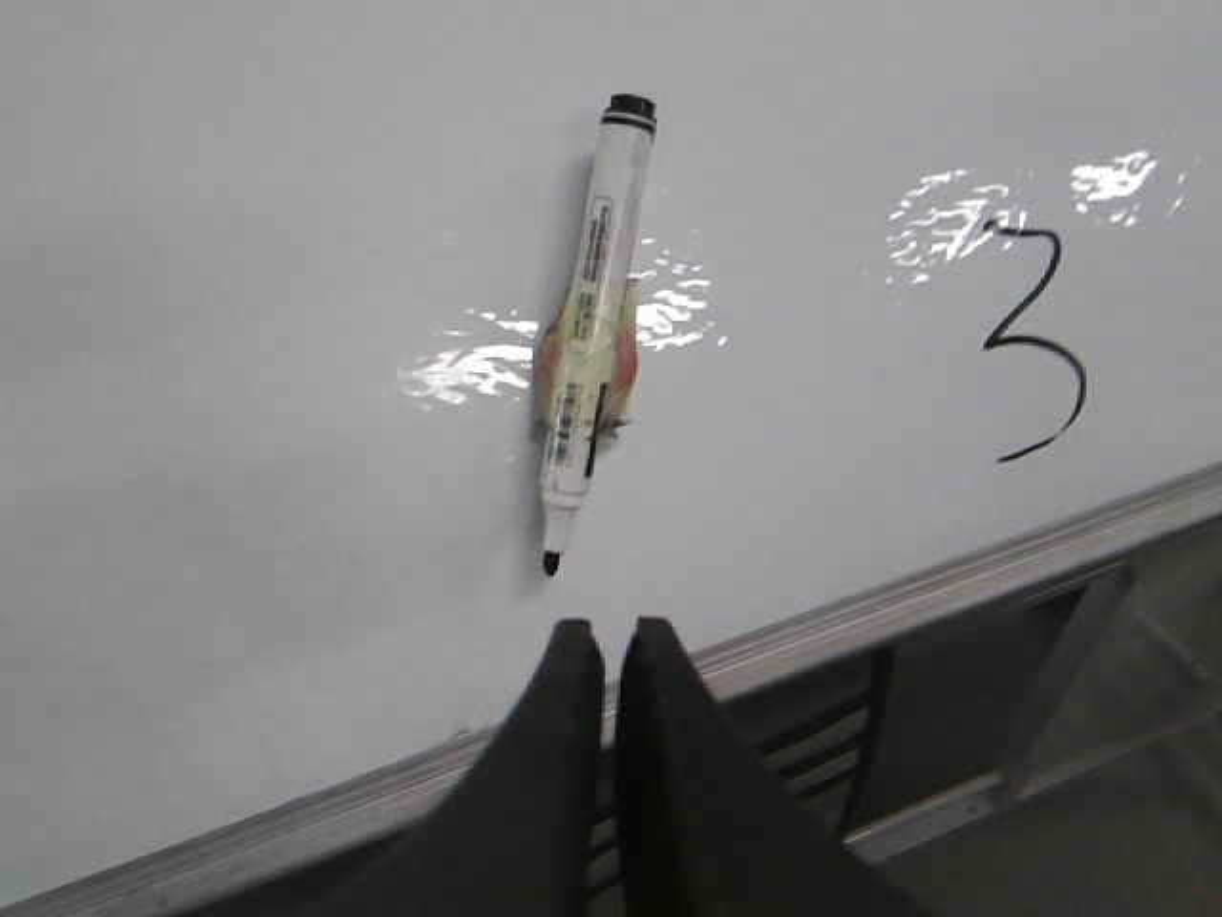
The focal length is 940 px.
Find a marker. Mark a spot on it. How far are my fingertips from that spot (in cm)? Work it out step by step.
Where the fingertips would meet: pixel (609, 688), depth ≈ 11.6 cm
Marker: pixel (592, 325), depth ≈ 26.1 cm
Forward = object depth - fingertip depth = 26.1 - 11.6 = 14.5 cm
Right of the fingertips ≈ -0.5 cm
Down from the fingertips ≈ -5.9 cm
Straight-line distance = sqrt(forward^2 + right^2 + down^2) = sqrt(14.5^2 + (-0.5)^2 + (-5.9)^2) = 15.7 cm
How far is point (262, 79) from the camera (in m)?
0.25
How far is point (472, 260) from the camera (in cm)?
27.4
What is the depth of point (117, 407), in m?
0.26
